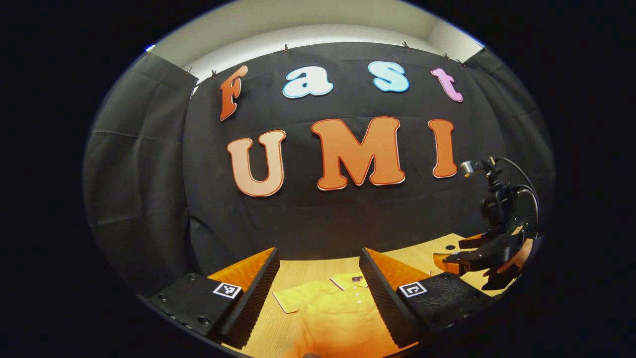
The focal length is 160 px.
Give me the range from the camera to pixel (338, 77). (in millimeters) 591 millimeters.
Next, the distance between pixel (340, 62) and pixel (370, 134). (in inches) 19.0 inches.
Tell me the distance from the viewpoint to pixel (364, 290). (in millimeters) 397 millimeters.
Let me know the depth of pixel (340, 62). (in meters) 0.579 meters.
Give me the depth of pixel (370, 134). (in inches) 23.3 inches.
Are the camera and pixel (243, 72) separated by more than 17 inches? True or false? True.
